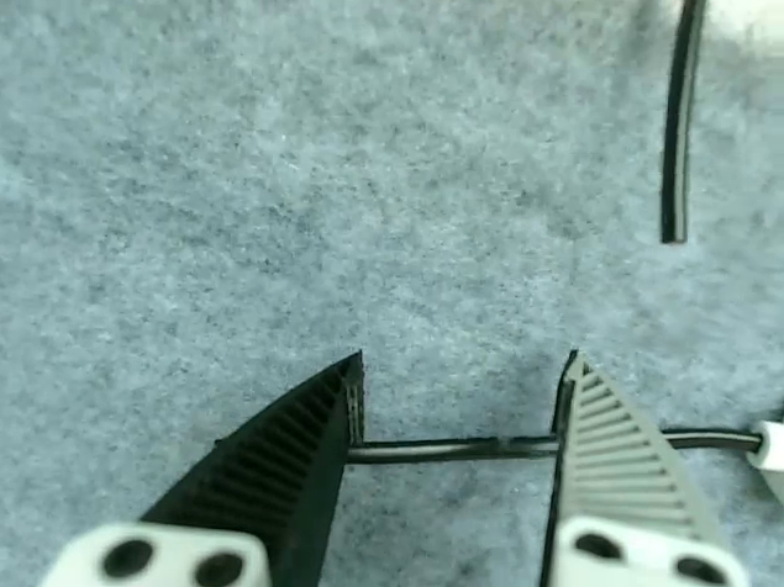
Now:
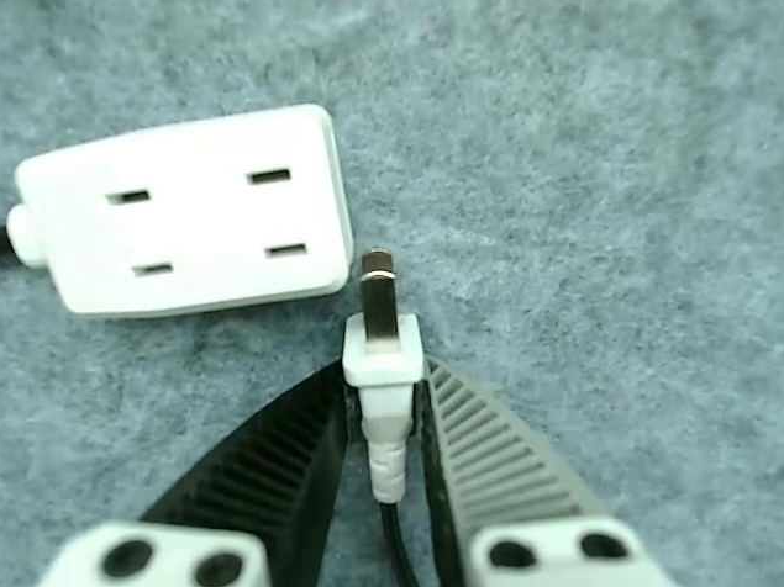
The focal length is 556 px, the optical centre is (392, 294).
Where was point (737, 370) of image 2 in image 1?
out of view
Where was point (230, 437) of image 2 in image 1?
on the gripper
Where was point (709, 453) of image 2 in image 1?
out of view
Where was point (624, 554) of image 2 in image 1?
on the gripper
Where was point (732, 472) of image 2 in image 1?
out of view
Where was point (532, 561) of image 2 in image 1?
on the gripper
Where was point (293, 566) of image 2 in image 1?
on the gripper
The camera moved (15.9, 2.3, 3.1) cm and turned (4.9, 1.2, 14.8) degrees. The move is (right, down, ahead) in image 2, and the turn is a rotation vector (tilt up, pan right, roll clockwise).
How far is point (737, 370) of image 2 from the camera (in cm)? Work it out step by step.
In image 1: out of view, so can't triangulate
Estimated depth: about 13.8 cm
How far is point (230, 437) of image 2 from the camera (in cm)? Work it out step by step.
In image 1: it moves with the camera, so can't triangulate
Estimated depth: about 10.0 cm
